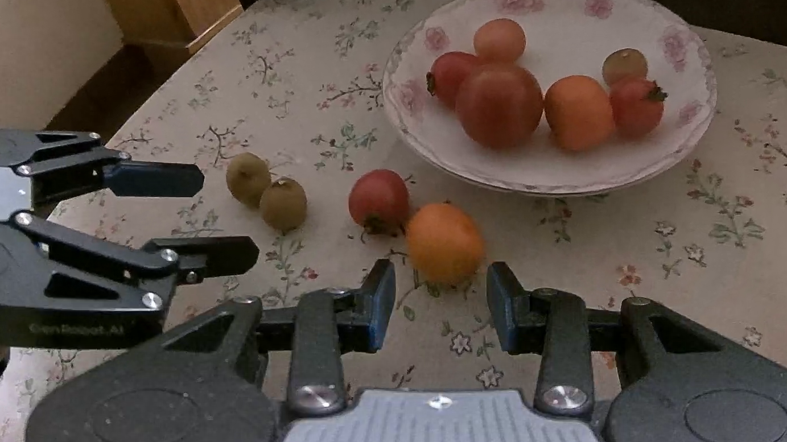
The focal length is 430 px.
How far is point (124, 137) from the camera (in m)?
0.306
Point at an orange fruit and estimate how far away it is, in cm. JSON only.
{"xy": [446, 248], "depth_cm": 16.6}
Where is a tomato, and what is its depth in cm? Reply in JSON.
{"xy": [635, 99], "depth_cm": 18.1}
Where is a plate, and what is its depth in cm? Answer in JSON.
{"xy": [576, 23], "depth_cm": 26.1}
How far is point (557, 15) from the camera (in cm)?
26.6
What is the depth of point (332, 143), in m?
0.252
